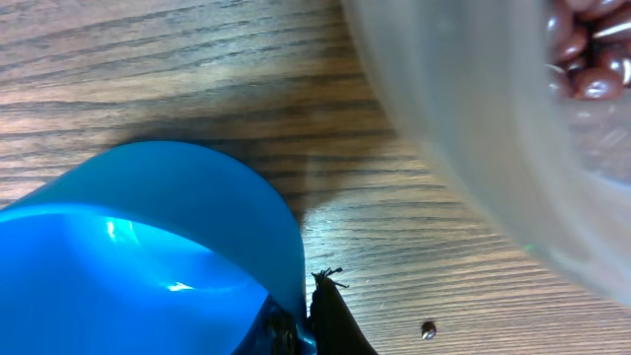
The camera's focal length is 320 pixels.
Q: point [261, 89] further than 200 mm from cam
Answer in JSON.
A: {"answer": false}
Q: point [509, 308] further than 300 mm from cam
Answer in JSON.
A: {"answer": false}
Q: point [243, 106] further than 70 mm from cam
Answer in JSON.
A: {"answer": true}
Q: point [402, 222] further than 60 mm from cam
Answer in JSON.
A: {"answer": true}
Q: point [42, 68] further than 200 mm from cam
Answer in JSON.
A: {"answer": false}
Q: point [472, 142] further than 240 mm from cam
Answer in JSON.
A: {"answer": false}
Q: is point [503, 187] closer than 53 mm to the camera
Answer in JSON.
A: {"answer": false}
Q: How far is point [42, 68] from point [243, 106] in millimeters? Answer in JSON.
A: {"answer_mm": 58}
